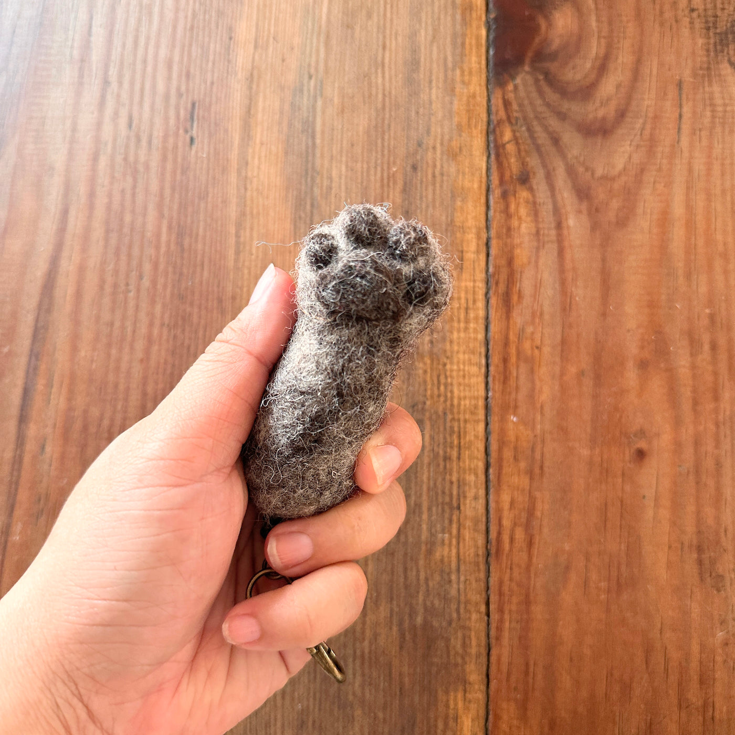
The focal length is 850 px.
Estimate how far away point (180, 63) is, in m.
0.307
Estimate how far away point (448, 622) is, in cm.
30.0
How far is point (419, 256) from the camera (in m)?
0.210
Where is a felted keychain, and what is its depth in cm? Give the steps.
Pixel: (342, 362)
Edge pixels: (250, 594), (386, 211)
Size in the image = √((386 - 250)² + (594 - 211)²) = 406 px
Real size ≈ 10.5 cm
Distance from the camera = focal length · real size / size in the image = 850 · 10.5 / 406 = 22.0 cm
